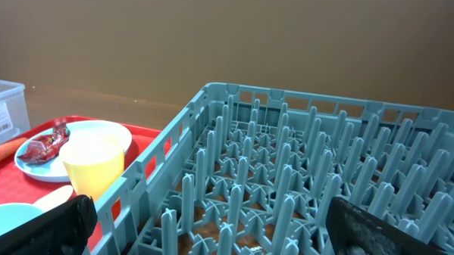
Q: How much reach is still needed along the approach axis to get level with the small yellow cup?
A: 20.4 cm
Q: how far left or right do the fingers have to go to be in line with the small yellow cup
A: 15.8 cm left
Q: Tool tip moves 32 cm along its heading. Still short of the white spoon afterwards? Return a boolean.
A: false
Q: Horizontally speaking, is the white spoon right of the tool tip? Return a boolean.
A: false
Q: How deep is the red plastic tray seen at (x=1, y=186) relative to the fingertips, in the gripper's pointing direction?
A: 20.6 cm
Q: Sideways distance, fingertips to the red plastic tray?
A: 30.2 cm left
